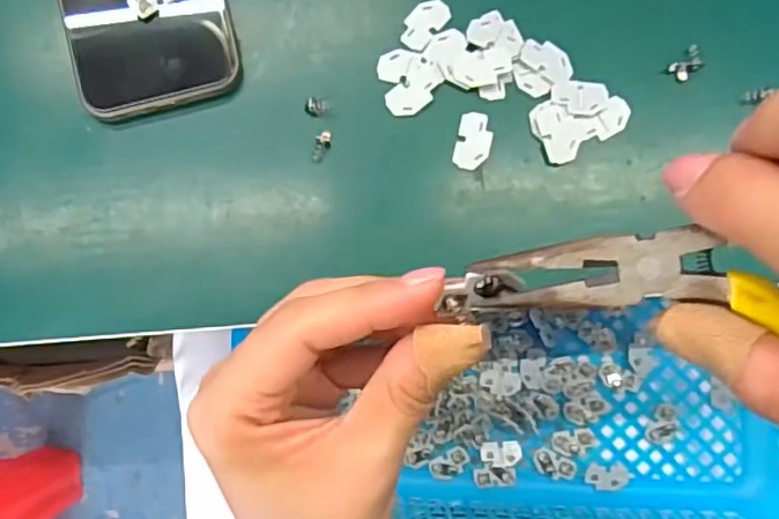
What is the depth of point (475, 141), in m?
0.31
